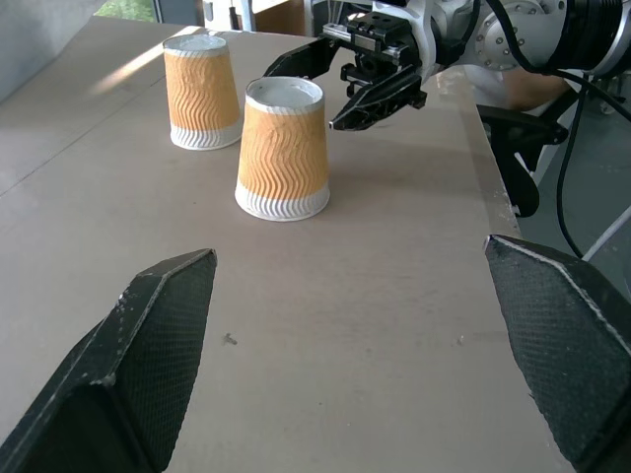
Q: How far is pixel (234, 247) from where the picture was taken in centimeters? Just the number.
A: 28.0
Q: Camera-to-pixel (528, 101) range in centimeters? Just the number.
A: 87.7
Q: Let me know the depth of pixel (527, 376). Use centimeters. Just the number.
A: 8.1
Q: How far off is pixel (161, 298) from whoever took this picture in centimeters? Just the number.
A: 7.0
